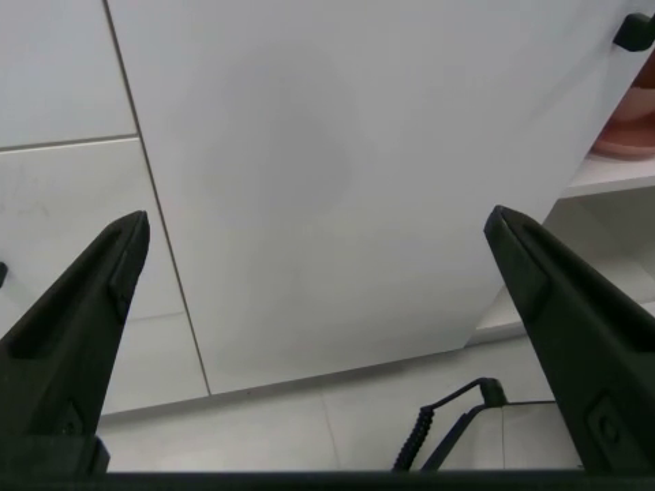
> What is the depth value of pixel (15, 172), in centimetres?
29.2 cm
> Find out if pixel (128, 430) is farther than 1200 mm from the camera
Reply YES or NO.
NO
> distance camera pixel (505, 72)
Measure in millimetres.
344 mm
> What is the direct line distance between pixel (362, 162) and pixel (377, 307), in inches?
8.9 in
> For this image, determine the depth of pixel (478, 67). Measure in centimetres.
33.3 cm
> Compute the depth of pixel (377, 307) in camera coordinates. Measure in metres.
0.543 m
